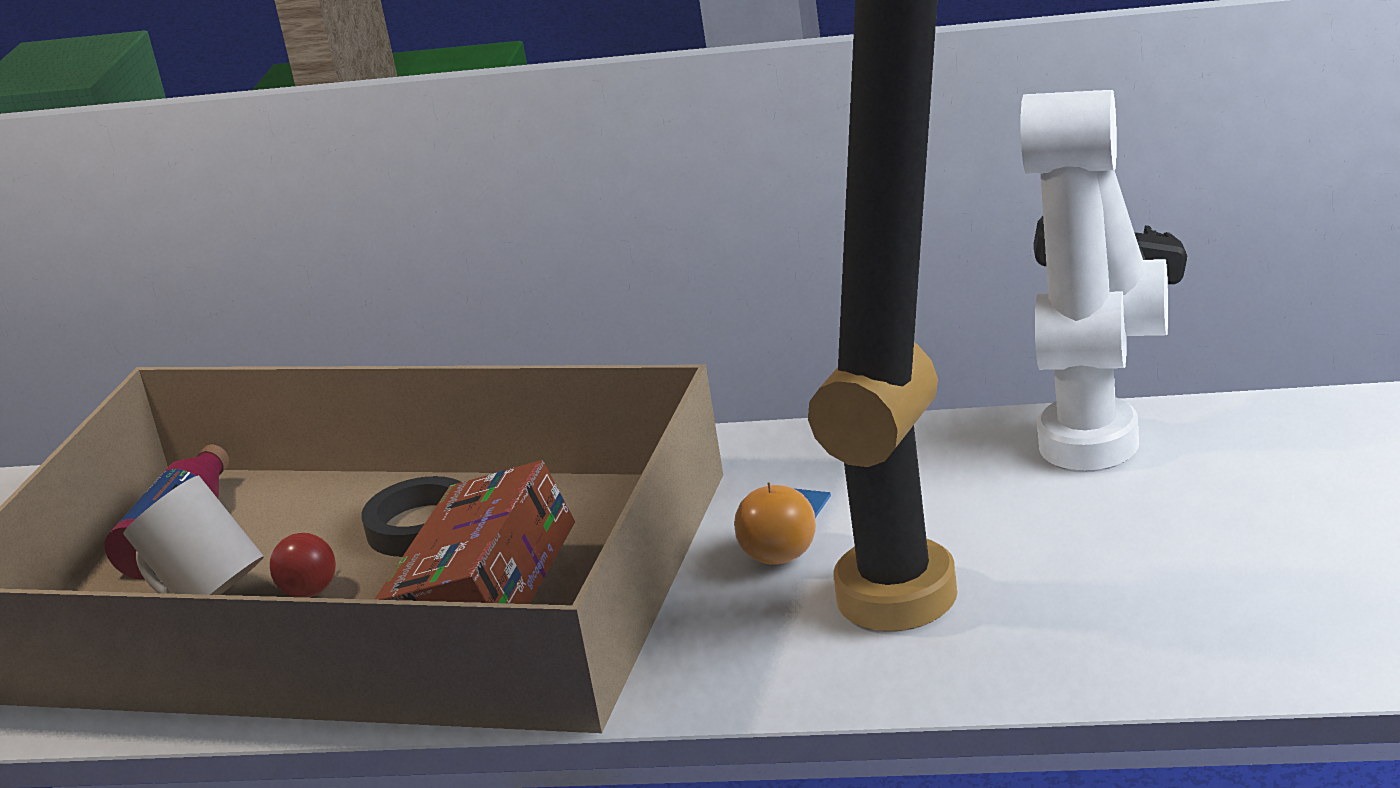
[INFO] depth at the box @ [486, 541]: 1.85 metres
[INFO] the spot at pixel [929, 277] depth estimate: 2.42 metres
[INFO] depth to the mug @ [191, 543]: 1.94 metres
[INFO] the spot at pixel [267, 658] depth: 1.80 metres
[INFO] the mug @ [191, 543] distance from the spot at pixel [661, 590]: 0.42 metres
